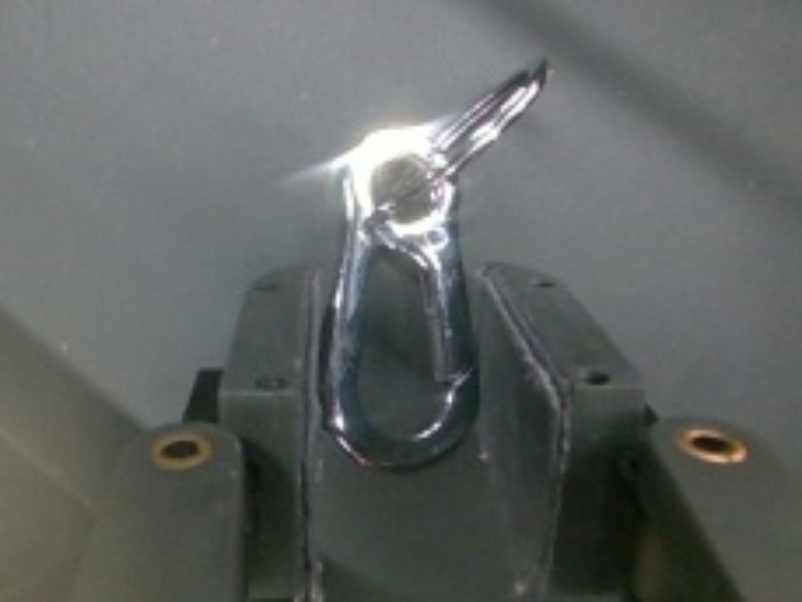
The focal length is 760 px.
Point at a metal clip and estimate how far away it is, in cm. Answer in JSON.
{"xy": [397, 173], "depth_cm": 10.3}
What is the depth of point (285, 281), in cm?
10.2
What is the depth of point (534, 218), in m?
0.121
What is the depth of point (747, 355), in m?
0.122
